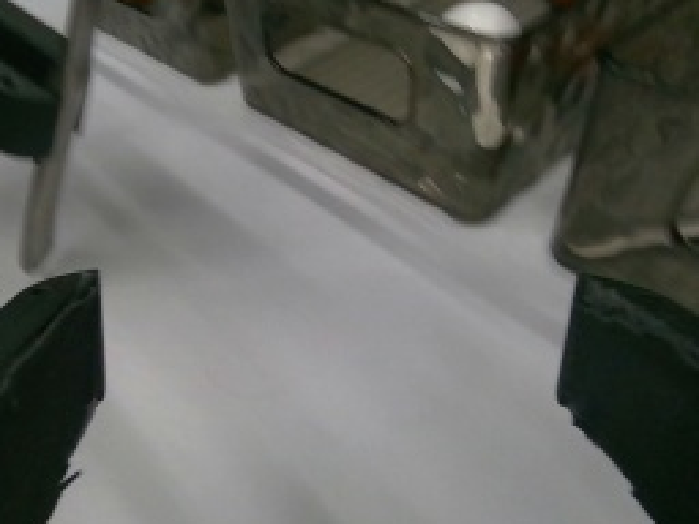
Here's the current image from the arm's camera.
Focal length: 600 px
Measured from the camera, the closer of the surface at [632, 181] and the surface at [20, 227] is the surface at [632, 181].
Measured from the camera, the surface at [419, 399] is 0.186 m away.
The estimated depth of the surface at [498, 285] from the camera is 0.216 m.
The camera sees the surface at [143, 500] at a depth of 0.165 m.
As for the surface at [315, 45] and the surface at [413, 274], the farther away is the surface at [315, 45].
